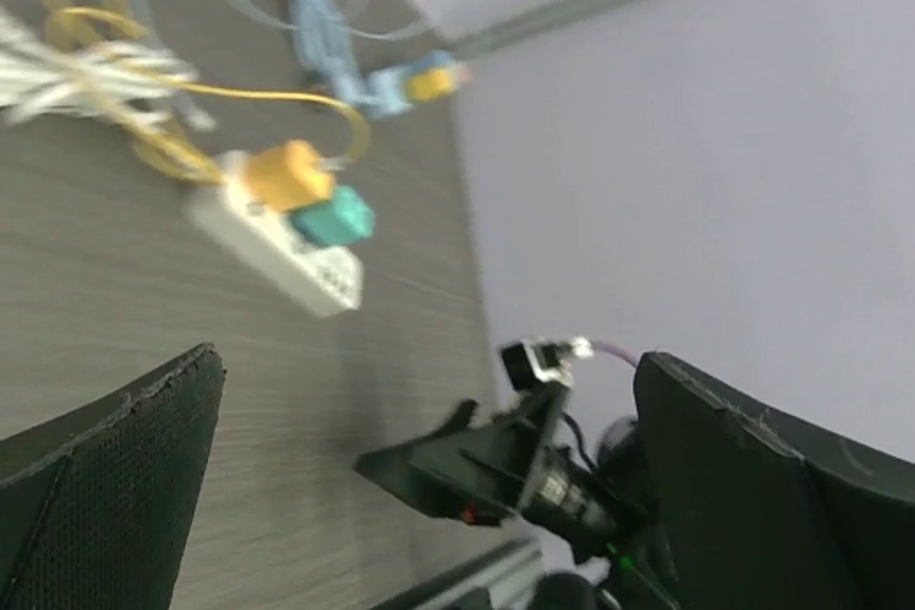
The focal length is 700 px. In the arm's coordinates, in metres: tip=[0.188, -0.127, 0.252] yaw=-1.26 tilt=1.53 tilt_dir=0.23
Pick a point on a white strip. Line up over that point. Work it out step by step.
White strip: at (284, 252)
Going straight down, the gripper lands: left of the picture
Offset right in the picture ≈ 0.179 m
Offset up in the picture ≈ 0.219 m
Picture right, in the arm's axes = (cos(yaw), sin(yaw)) = (cos(-1.26), sin(-1.26)) = (0.306, -0.952)
Picture up, in the arm's axes = (-sin(yaw), cos(yaw)) = (0.952, 0.306)
Move = offset right × picture right + offset up × picture up = 0.179 × (0.306, -0.952) + 0.219 × (0.952, 0.306) = (0.263, -0.103) m
Goal = tip + move = (0.188, -0.127) + (0.263, -0.103) = (0.451, -0.230) m
Distance to move = √(0.263² + (-0.103)²) = 0.282 m
Lined up to begin with (within 0.02 m)? 0.282 ≥ 0.02, so no
